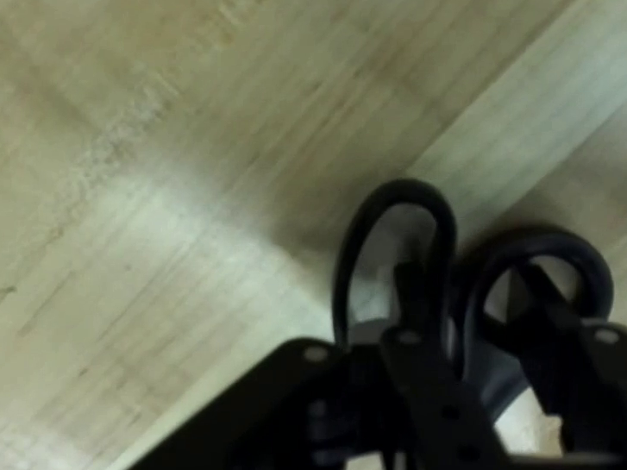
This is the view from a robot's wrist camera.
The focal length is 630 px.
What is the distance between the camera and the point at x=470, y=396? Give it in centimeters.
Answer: 10
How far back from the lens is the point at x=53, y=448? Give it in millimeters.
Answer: 194
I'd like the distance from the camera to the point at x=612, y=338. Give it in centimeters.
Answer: 12
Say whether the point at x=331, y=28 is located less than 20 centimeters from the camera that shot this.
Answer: yes
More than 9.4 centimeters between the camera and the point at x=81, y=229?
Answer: yes
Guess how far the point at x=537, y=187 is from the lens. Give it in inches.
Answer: 6
